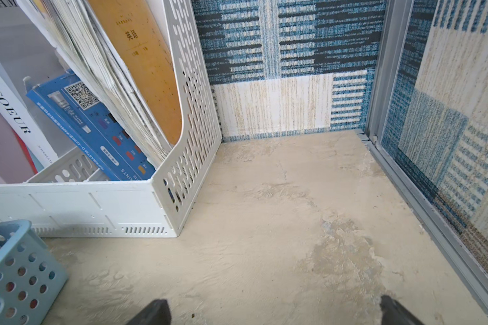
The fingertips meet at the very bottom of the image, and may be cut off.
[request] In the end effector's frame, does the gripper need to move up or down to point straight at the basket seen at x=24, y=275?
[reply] Down
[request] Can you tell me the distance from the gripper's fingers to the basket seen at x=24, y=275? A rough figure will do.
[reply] Roughly 277 mm
